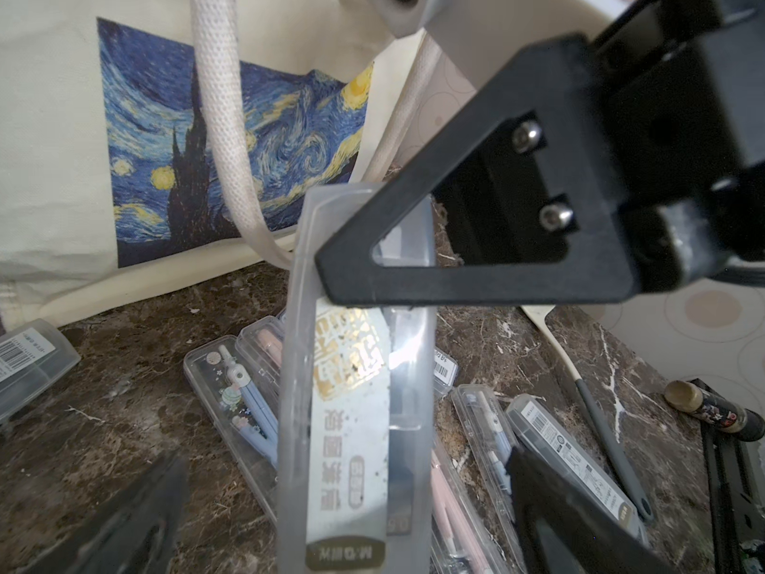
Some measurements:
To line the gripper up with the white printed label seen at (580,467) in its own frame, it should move 8.6 in to the right and 7.3 in down.
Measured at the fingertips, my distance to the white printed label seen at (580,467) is 12.4 in.
